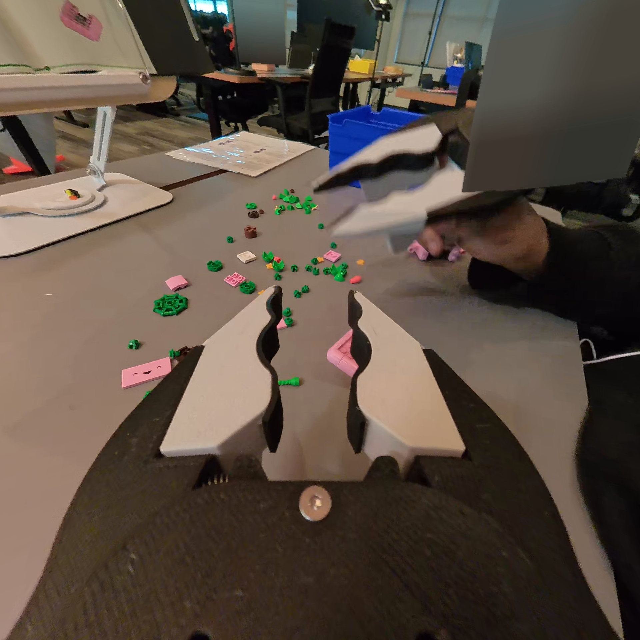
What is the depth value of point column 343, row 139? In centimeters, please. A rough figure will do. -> roughly 46cm
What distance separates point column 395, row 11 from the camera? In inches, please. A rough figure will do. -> roughly 194in
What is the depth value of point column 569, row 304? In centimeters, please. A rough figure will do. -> roughly 27cm
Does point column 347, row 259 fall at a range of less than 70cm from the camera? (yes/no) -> yes
